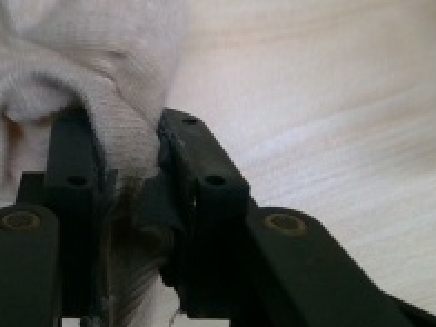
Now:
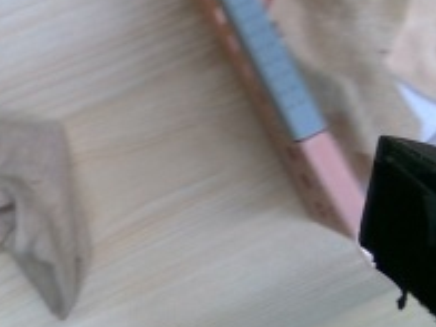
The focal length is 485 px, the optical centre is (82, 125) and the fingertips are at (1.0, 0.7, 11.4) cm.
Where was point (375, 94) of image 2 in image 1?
out of view
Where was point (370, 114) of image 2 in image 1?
out of view
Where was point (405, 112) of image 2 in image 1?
out of view
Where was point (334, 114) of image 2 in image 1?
out of view
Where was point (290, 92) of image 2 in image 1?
out of view
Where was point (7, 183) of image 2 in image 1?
[55, 58]
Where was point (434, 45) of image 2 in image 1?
out of view
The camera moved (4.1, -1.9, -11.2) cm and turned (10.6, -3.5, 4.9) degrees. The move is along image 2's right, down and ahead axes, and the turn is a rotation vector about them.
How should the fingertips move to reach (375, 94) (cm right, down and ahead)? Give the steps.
Match in image 1: out of view, so can't triangulate
Depth ≈ 21.0 cm
Right of the camera = (x - centre x) × depth / focal length = (375 - 82) × 21.0 / 485 = 12.7 cm
Down from the camera = (y - centre y) × depth / focal length = (94 - 125) × 21.0 / 485 = -1.3 cm
From the fingertips = (right, down, depth) - fingertips = (12.7, -1.3, 21.0) - (1.0, 0.7, 11.4) = (11.7, -2.0, 9.6) cm
Between the fingers? no
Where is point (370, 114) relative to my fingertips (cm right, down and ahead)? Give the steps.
Match in image 1: out of view, so can't triangulate
Depth ≈ 20.8 cm
Right of the camera ≈ 12.5 cm
Down from the camera ≈ -0.5 cm
From the fingertips = (right, down, depth) - fingertips = (12.5, -0.5, 20.8) - (1.0, 0.7, 11.4) = (11.5, -1.2, 9.4) cm
Between the fingers? no
